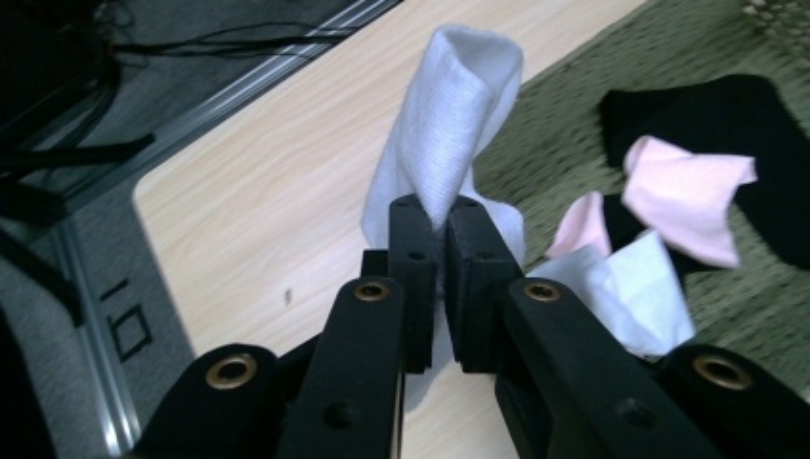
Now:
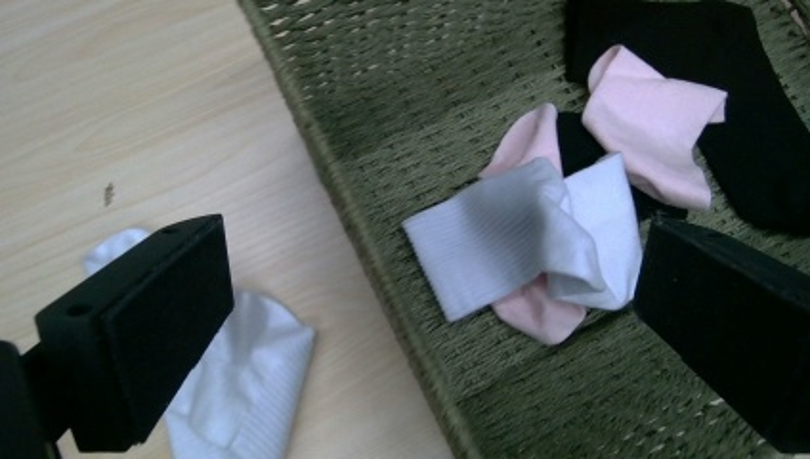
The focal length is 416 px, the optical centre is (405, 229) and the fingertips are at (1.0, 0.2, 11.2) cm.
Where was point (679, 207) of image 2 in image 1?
[712, 266]
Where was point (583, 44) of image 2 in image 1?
[617, 136]
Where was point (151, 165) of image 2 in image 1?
[313, 272]
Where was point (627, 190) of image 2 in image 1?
[665, 258]
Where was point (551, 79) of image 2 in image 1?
[595, 167]
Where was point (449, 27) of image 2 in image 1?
[509, 140]
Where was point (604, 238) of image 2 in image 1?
[651, 298]
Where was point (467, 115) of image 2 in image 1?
[531, 207]
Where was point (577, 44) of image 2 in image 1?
[613, 136]
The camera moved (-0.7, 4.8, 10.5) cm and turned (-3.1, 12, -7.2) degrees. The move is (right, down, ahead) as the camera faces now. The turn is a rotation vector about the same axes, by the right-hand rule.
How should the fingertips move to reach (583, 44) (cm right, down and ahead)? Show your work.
In image 1: (617, 136)
Lens distortion: small
With the camera's turn undone = (617, 136) rotated by (3.1, -12, 7.2) degrees = (529, 141)
Parallax in y = 141 - 44 = 97 px
Pixels from centre = 141 - 229 = -88 px
Depth = (focal length * move down - pixels from centre * move ahead) / parallax = (416 * 4.8 - (-88) * 10.5) / 97 = (1996.8 - (-924)) / 97 = 2920.8 / 97 = 30.1 cm
Right of the camera: about 13.0 cm
Down from the camera: about -13.5 cm
Offset = (right, down, depth) - fingertips = (13.0, -13.5, 30.1) - (1.0, 0.2, 11.2) = (12.0, -13.7, 18.9) cm
Between the fingers? no
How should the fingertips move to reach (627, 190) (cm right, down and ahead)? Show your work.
In image 1: (665, 258)
Lens distortion: small
With the camera's turn undone = (665, 258) rotated by (3.1, -12, 7.2) degrees = (552, 258)
Parallax in x = 552 - 627 = -75 px
Pixels from centre = 552 - 405 = 147 px
Depth = (focal length * move right - pixels from centre * move ahead) / parallax = (416 * (-0.7) - 147 * 10.5) / (-75) = (-291.2 - 1543.5) / (-75) = -1834.7 / (-75) = 24.5 cm
Right of the camera = (x - centre x) * depth / focal length = (627 - 405) * 24.5 / 416 = 13.1 cm
Down from the camera = (y - centre y) * depth / focal length = (190 - 229) * 24.5 / 416 = -2.3 cm
Offset = (right, down, depth) - fingertips = (13.1, -2.3, 24.5) - (1.0, 0.2, 11.2) = (12.1, -2.5, 13.3) cm
Between the fingers? no
